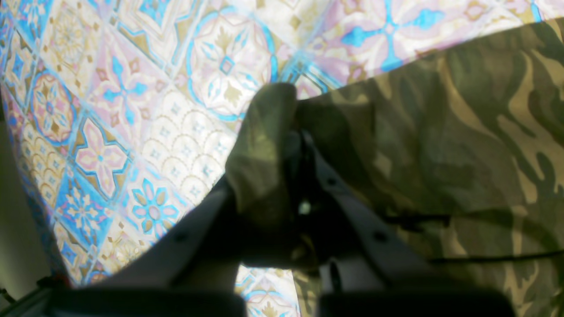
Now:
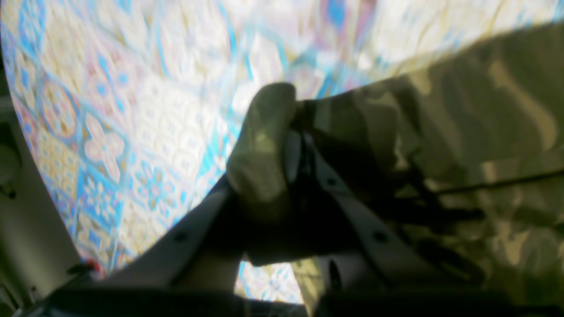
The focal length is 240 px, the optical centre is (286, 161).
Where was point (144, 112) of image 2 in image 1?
[157, 129]
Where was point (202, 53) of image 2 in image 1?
[237, 79]
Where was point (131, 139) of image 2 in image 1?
[136, 155]
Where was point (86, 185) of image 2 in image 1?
[70, 194]
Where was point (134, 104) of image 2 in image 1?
[147, 119]
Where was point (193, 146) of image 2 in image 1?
[208, 174]
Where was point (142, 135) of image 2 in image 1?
[150, 153]
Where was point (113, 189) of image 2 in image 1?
[102, 204]
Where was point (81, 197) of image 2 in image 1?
[61, 206]
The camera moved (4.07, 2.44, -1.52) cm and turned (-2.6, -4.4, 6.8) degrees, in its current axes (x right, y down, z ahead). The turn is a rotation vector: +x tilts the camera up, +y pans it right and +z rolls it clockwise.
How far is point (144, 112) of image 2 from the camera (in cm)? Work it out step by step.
Match in image 1: (157, 129)
Lens distortion: small
With the camera's turn undone = (157, 129) rotated by (2.6, 4.4, -6.8) degrees = (176, 133)
Disparity in x = 176 - 144 = 32 px
Pixels from centre = 176 - 286 = -110 px
Depth = (focal length × move right - pixels from centre × move ahead) / disparity = (240 × 4.07 - (-110) × (-1.52)) / 32 = (976.8 - 167.2) / 32 = 809.6 / 32 = 25.3 cm
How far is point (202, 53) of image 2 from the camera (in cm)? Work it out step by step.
Match in image 1: (237, 79)
Lens distortion: small
With the camera's turn undone = (237, 79) rotated by (2.6, 4.4, -6.8) degrees = (245, 73)
Disparity in x = 245 - 202 = 43 px
Pixels from centre = 245 - 286 = -41 px
Depth = (focal length × move right - pixels from centre × move ahead) / disparity = (240 × 4.07 - (-41) × (-1.52)) / 43 = (976.8 - 62.32) / 43 = 914.48 / 43 = 21.3 cm
